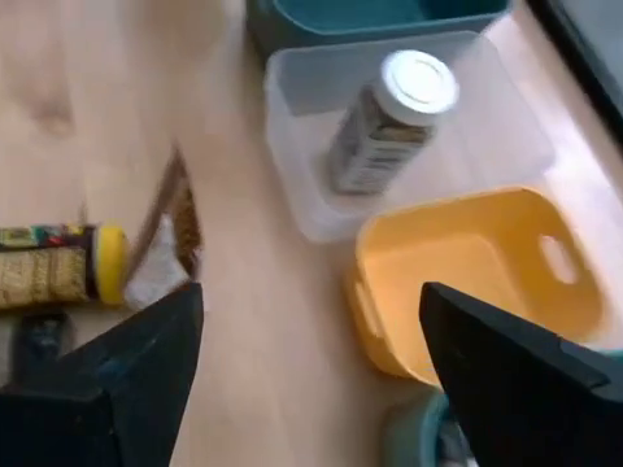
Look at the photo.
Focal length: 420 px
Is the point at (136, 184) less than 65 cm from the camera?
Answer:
yes
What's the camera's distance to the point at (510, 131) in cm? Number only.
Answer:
35.4
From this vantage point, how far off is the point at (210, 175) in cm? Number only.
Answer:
31.0
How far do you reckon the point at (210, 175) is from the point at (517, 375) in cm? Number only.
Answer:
27.0
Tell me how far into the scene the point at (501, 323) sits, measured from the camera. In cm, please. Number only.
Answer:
8.3
